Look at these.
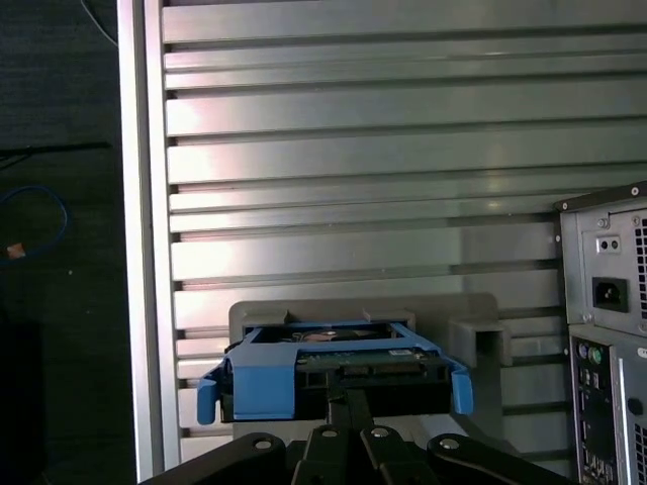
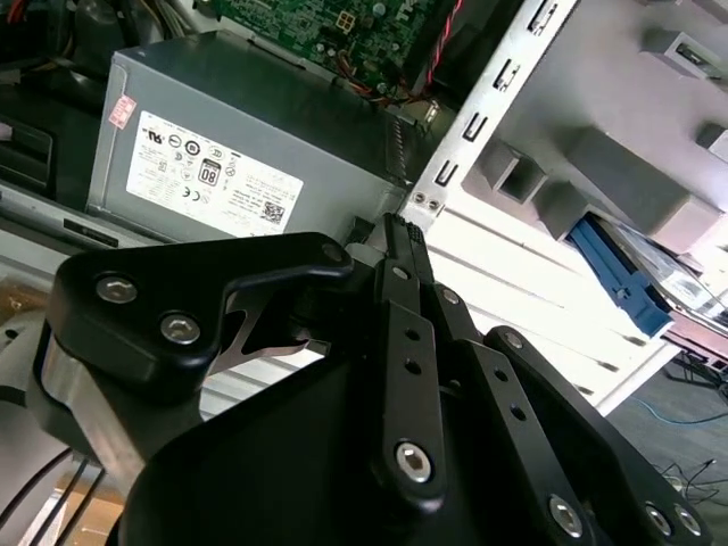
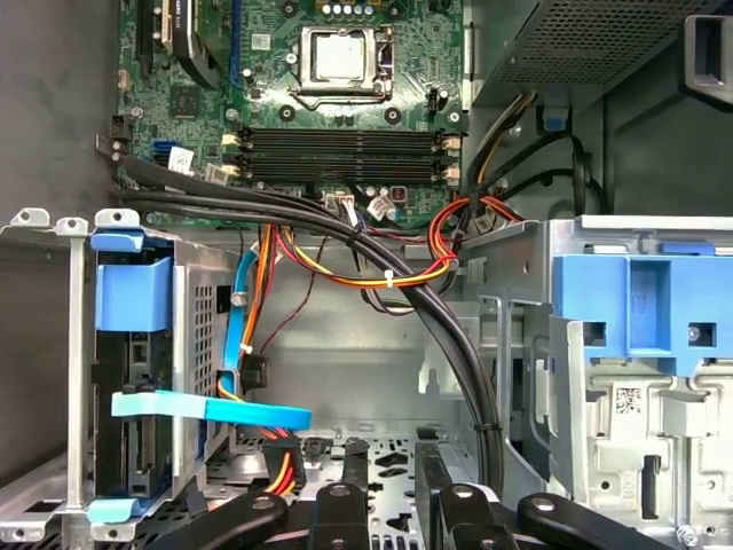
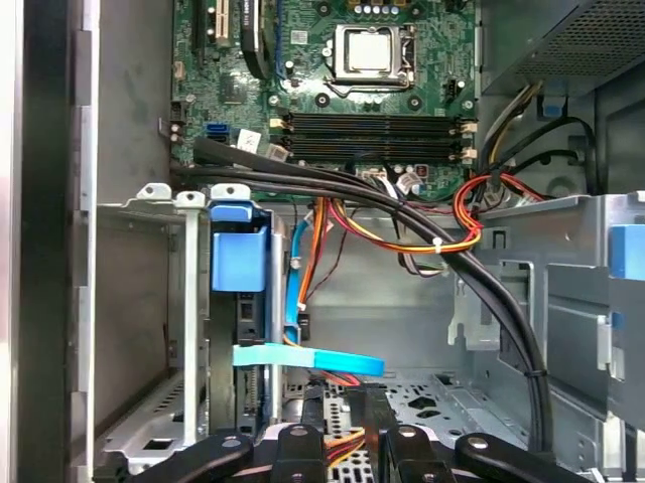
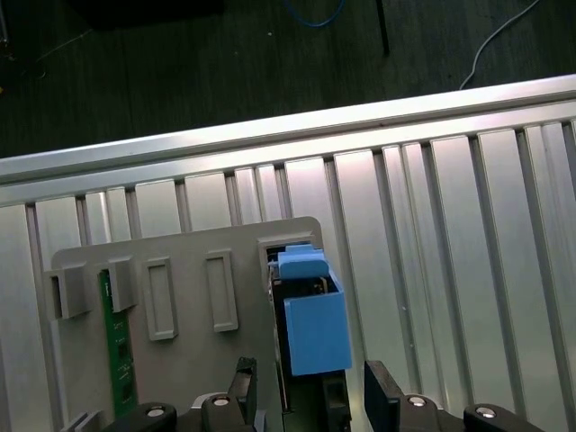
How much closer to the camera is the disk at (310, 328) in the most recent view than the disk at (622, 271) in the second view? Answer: 0.164 m.
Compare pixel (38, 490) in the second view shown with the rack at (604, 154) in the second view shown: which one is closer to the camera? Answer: The rack at (604, 154) in the second view shown.
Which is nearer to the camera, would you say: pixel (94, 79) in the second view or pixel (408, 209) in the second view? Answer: Pixel (408, 209) in the second view.
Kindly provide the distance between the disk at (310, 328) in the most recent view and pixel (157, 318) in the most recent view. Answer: 0.179 m.
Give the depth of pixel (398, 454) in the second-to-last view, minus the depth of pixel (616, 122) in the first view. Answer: -0.243 m.
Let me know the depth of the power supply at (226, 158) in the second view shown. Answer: 0.207 m.
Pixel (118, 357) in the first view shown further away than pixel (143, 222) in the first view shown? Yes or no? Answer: Yes.
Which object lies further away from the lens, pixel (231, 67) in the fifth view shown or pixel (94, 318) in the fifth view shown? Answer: Pixel (231, 67) in the fifth view shown.
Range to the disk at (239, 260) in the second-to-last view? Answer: 0.178 m.
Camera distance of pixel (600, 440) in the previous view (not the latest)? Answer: 0.181 m.
